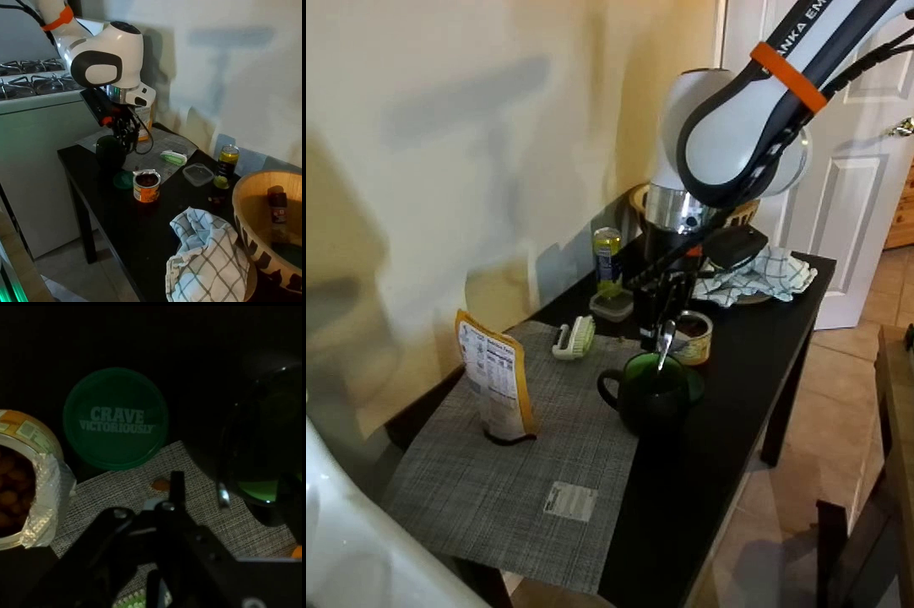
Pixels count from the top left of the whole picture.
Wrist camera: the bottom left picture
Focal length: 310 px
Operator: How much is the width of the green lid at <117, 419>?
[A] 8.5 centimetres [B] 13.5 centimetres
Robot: A
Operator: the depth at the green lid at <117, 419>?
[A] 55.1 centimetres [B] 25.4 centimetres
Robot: B
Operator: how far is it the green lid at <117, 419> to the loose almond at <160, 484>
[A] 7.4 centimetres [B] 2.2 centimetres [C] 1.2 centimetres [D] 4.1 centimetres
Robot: A
